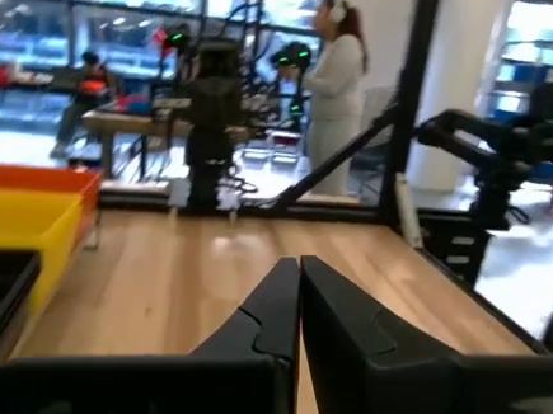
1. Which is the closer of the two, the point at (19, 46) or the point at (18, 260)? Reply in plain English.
Depth-wise, of the point at (19, 46) and the point at (18, 260), the nearer is the point at (18, 260).
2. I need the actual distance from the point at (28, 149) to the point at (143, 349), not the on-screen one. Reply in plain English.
The point at (28, 149) and the point at (143, 349) are 372.1 centimetres apart.
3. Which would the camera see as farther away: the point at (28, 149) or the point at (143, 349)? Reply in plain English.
Between the point at (28, 149) and the point at (143, 349), the more distant from the lens is the point at (28, 149).
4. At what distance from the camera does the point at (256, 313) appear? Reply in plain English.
The estimated depth of the point at (256, 313) from the camera is 7.2 centimetres.
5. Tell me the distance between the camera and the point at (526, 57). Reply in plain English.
The distance from the camera to the point at (526, 57) comes out to 422.0 centimetres.
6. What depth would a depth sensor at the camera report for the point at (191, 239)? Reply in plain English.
The depth at the point at (191, 239) is 64.4 centimetres.
